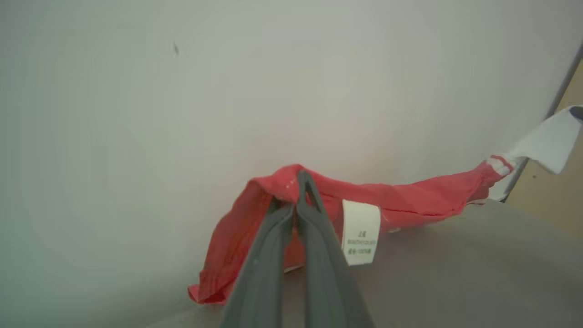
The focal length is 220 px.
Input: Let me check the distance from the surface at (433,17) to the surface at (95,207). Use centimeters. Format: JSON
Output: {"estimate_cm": 58.7}
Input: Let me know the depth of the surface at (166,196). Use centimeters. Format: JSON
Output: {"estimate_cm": 27.9}
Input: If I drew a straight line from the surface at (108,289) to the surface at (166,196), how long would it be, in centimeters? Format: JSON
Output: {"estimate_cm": 15.4}
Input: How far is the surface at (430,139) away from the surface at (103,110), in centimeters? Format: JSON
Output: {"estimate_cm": 60.1}
